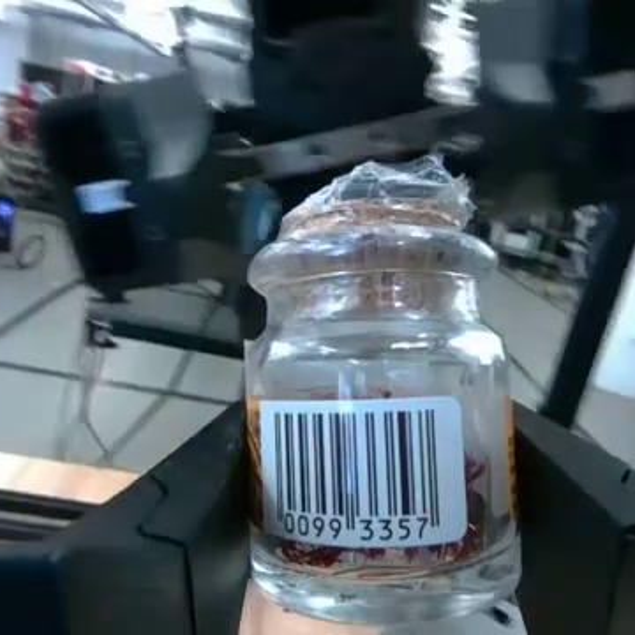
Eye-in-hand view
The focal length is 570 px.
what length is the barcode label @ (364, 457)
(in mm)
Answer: 27
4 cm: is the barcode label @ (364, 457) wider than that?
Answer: no
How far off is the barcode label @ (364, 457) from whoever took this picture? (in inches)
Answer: 2.9
